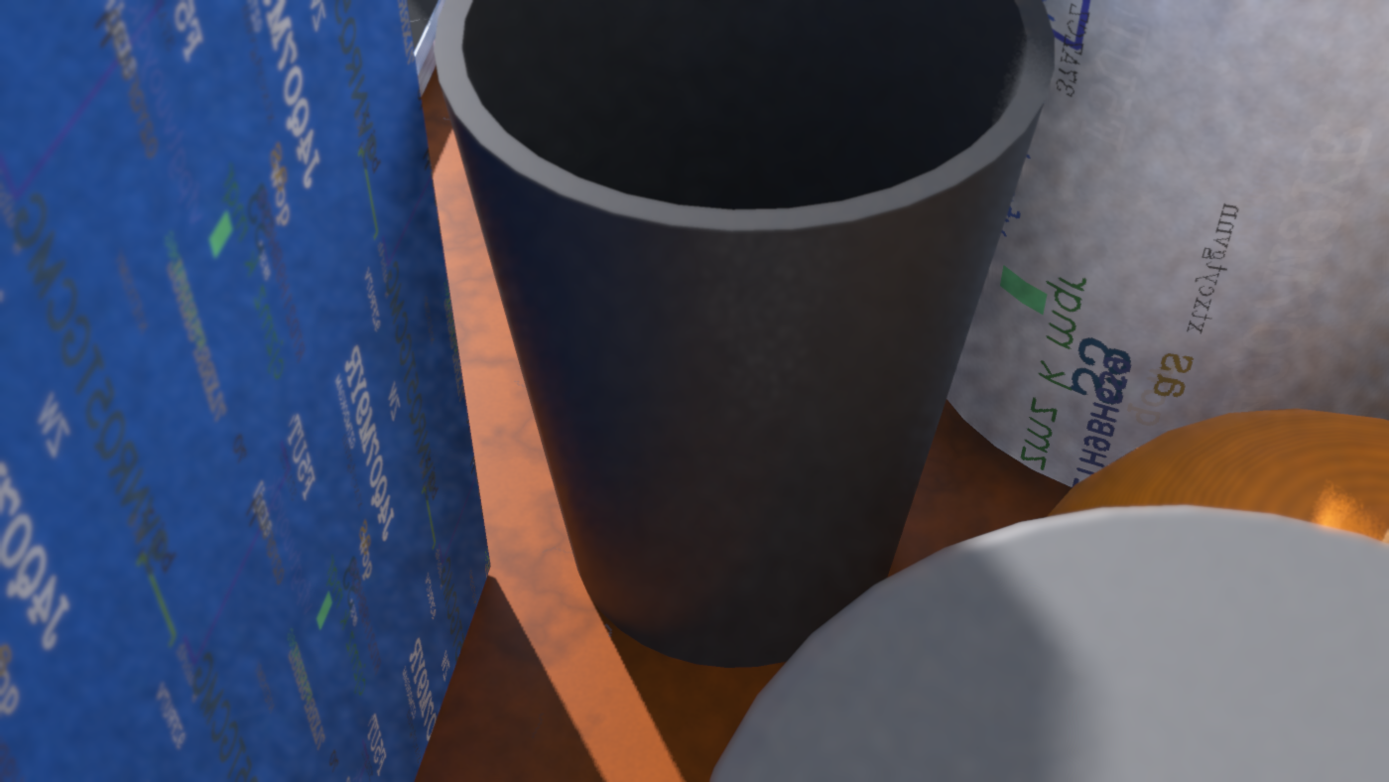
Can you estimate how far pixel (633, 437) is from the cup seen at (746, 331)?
Approx. 0.026m.

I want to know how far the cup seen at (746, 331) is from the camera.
Approx. 0.173m.

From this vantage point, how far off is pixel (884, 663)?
Approx. 0.090m.

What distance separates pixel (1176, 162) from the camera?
Approx. 0.201m.

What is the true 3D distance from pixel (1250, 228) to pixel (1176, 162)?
Approx. 0.013m.

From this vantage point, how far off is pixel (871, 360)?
Approx. 0.182m.

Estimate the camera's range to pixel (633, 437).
Approx. 0.193m.

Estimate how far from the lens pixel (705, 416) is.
Approx. 0.186m.

